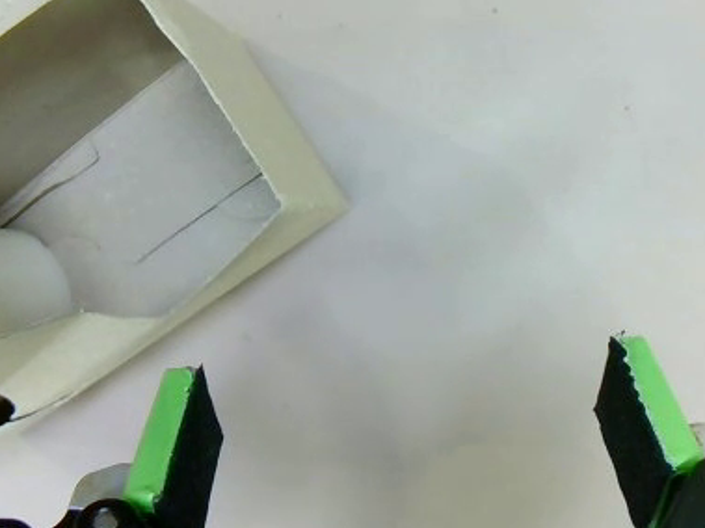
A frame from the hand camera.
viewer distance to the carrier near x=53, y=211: 26.0 centimeters
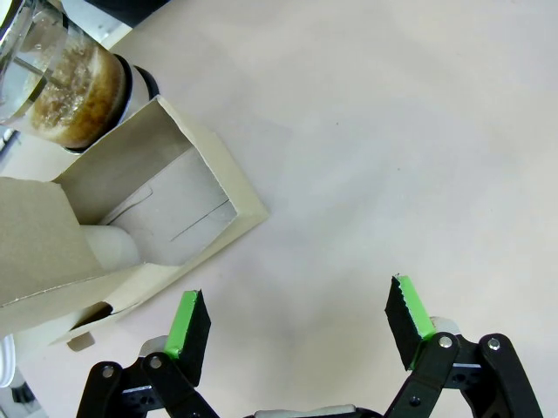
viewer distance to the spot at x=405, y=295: 11.5 centimeters
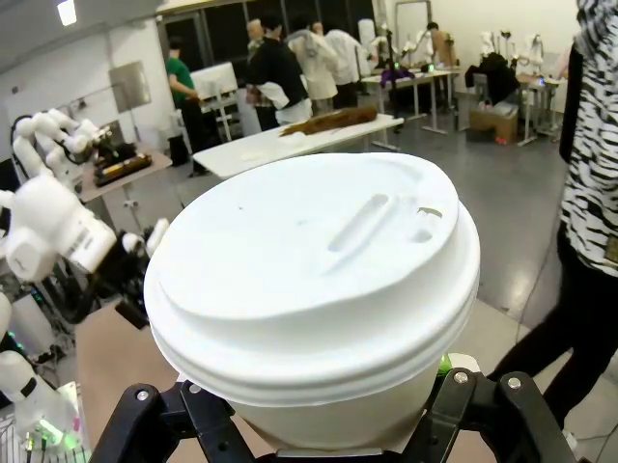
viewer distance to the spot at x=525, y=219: 245.4 centimeters
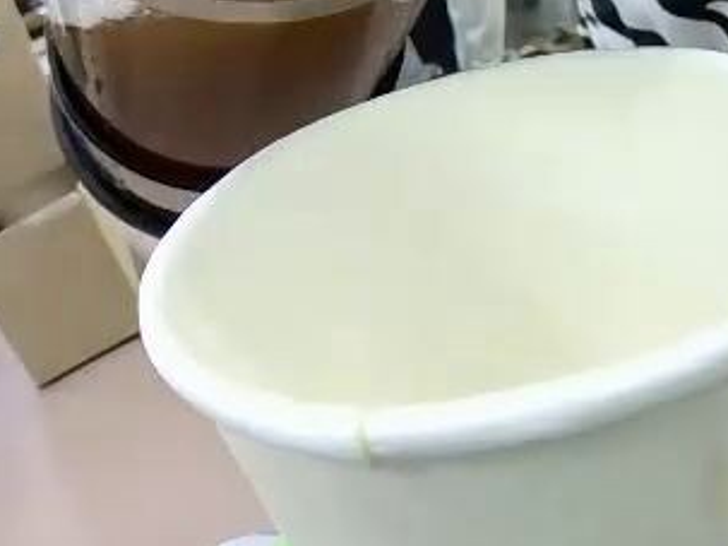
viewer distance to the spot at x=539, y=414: 6.3 centimeters
